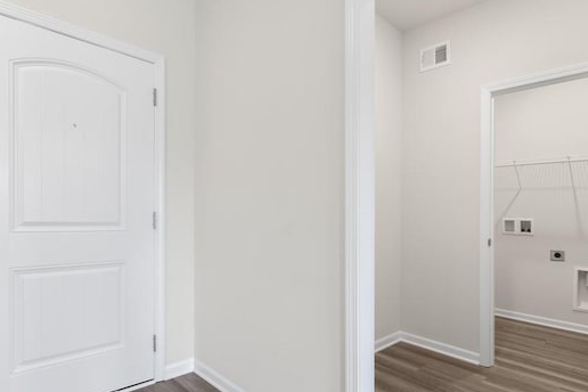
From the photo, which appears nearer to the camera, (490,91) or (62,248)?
(62,248)

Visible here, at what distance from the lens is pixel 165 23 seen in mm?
2383

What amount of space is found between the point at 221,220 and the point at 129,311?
0.80 m

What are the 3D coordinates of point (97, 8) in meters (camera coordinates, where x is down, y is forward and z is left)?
(-1.11, 2.07, 1.17)

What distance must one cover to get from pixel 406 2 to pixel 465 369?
2.86 metres

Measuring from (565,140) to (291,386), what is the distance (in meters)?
3.76

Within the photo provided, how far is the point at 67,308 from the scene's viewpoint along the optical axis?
1.93m

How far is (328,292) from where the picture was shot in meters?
1.66

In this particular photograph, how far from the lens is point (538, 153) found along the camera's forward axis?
13.2 ft

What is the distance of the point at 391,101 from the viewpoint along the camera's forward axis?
10.7ft

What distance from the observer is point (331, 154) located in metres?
1.66

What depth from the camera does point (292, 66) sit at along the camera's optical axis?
1.85 metres

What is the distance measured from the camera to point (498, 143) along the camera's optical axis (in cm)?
433

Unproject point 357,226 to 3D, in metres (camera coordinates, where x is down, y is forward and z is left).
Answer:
(0.13, 1.53, -0.26)

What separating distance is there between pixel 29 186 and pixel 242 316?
1.37 meters

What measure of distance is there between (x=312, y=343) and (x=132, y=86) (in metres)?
1.84

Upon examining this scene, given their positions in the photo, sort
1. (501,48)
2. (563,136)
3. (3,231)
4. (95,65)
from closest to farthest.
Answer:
(3,231), (95,65), (501,48), (563,136)

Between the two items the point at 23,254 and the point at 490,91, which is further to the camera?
the point at 490,91

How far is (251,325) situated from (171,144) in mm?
1291

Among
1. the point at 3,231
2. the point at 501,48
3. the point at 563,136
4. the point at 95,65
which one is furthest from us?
the point at 563,136

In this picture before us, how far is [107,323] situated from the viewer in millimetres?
2074

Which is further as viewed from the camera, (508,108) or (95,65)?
(508,108)

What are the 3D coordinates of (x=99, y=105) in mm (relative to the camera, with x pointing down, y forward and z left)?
(-537, 2060, 1156)
